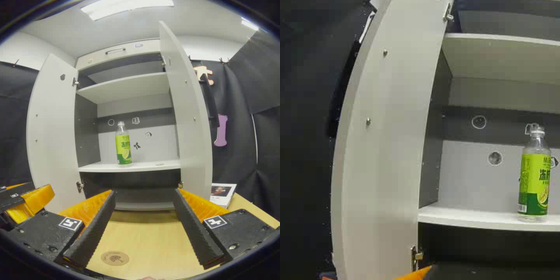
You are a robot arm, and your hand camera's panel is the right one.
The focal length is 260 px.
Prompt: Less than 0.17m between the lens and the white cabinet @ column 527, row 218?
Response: No

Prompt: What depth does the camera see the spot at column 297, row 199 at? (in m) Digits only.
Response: 0.840

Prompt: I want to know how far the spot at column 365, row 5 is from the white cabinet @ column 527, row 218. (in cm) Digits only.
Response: 127.7

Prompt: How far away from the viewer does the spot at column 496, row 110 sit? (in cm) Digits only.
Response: 68.9

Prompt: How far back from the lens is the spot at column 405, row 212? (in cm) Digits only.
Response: 38.3

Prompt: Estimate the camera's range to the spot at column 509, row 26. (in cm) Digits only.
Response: 63.3

